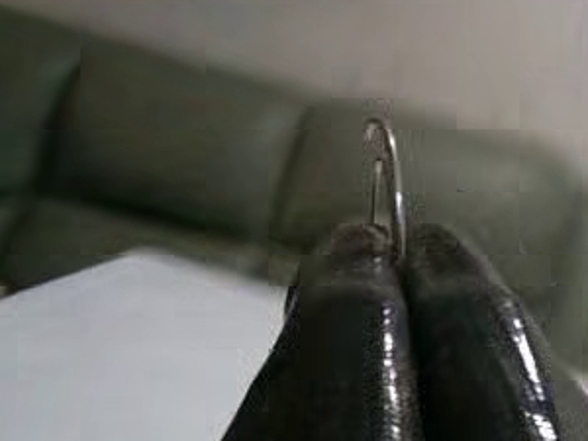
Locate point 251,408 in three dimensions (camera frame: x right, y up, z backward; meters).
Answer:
(-0.003, -0.015, -0.067)

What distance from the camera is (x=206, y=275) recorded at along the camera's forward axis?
34.05 inches

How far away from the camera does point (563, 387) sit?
0.067m

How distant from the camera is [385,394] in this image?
0.063m

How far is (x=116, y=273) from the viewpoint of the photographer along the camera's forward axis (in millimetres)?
858

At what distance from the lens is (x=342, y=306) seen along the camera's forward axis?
0.071 metres

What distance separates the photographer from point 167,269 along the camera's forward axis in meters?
0.871

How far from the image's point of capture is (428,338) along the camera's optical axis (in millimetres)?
72

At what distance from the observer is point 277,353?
0.070 metres

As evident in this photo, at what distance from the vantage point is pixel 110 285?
82.9cm
